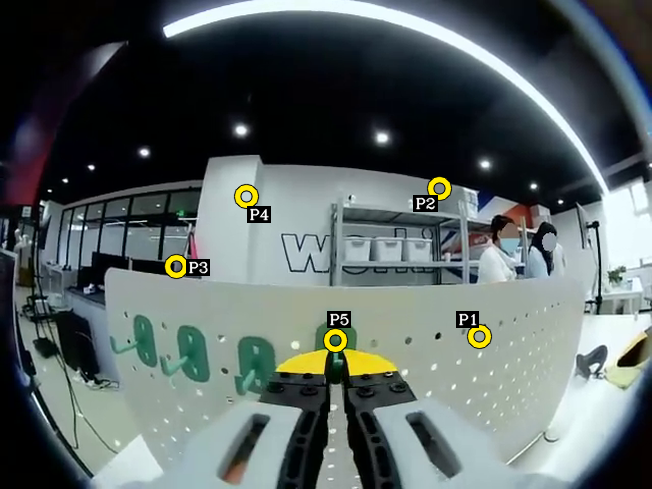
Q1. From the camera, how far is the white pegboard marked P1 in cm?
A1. It's roughly 14.1 centimetres from the lens.

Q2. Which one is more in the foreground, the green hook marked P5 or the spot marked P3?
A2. Pretty sure it's the green hook marked P5.

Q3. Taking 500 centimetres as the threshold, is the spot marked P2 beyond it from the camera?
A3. No

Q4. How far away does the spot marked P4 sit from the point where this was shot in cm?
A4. Depth: 228.8 centimetres.

